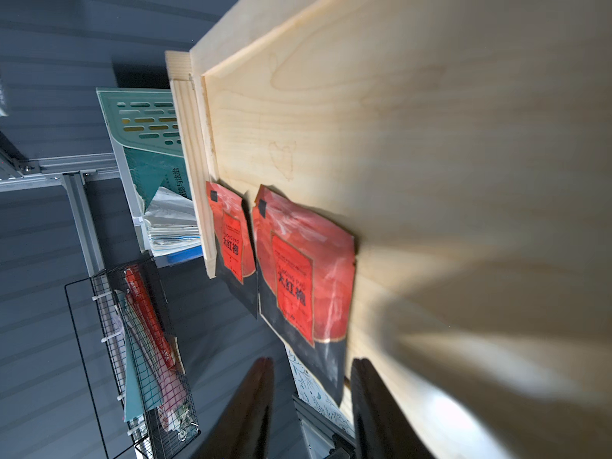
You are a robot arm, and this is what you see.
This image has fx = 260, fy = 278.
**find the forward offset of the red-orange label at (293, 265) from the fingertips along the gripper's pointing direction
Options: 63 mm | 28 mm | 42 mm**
42 mm

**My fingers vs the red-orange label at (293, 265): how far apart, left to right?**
11 mm to the left

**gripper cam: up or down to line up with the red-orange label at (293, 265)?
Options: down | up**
up

